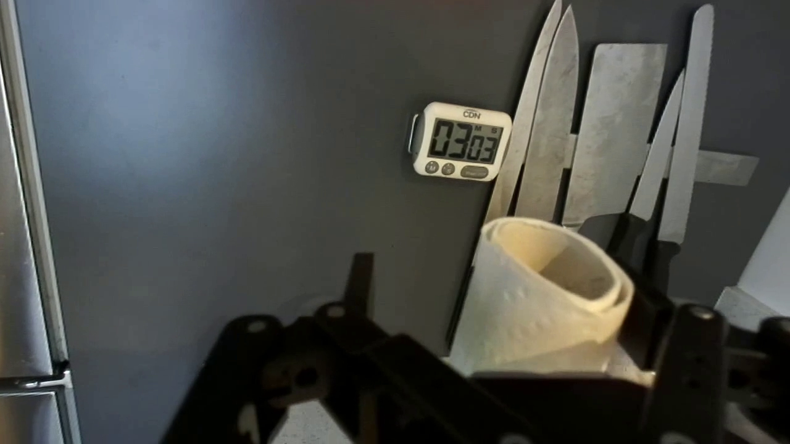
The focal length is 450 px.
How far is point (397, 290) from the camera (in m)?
0.463
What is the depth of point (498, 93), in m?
0.395
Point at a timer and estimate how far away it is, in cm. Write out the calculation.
Location: (462, 142)
Opposite edges: (410, 136), (505, 148)
Span in the image = sqrt((505 - 410)**2 + (148 - 136)**2) = 96 px
Physical span ~ 8.4 cm
Depth = focal length * physical span / span in the image = 450 * 8.4 / 96 = 39.4 cm
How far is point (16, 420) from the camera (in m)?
0.449
